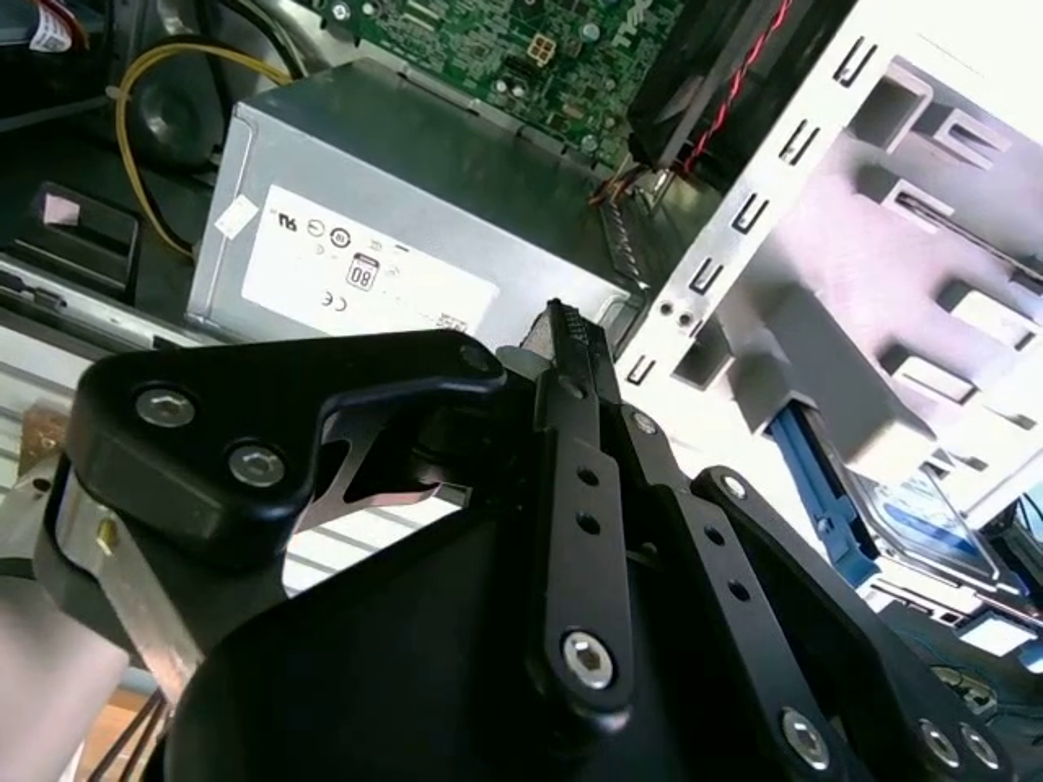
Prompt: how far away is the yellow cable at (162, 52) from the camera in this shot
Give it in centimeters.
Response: 27.6 centimetres

